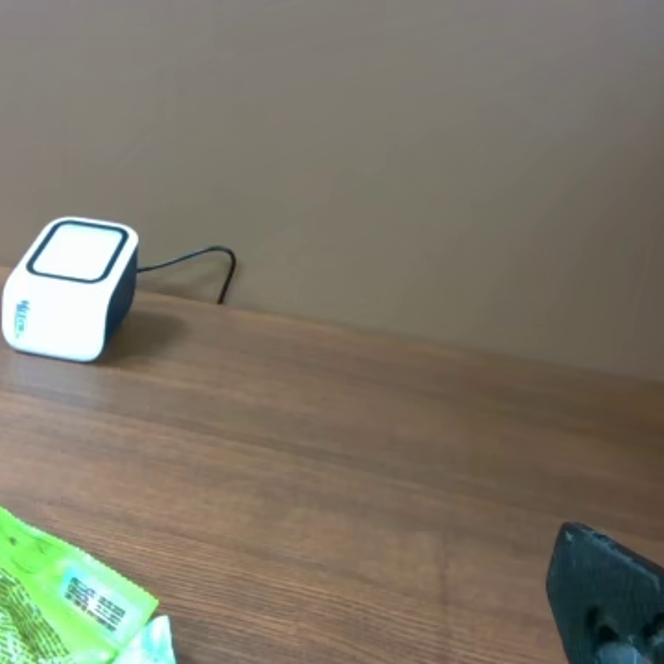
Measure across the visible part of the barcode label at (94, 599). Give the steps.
Physical size ≈ 3.2 cm
Endpoints: (67, 579), (123, 621)
Size in pixels = sqrt((123 - 67)^2 + (621 - 579)^2) = 70 px
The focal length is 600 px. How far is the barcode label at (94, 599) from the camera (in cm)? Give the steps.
Distance from the camera = focal length * physical size / size in pixels = 600 * 3.2 / 70 = 27.4 cm
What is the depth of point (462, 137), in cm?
53.8
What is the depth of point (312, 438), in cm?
44.3
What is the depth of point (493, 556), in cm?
35.6
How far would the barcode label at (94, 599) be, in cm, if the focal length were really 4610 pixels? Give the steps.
Distance from the camera = focal length * physical size / size in pixels = 4610 * 3.2 / 70 = 210.7 cm
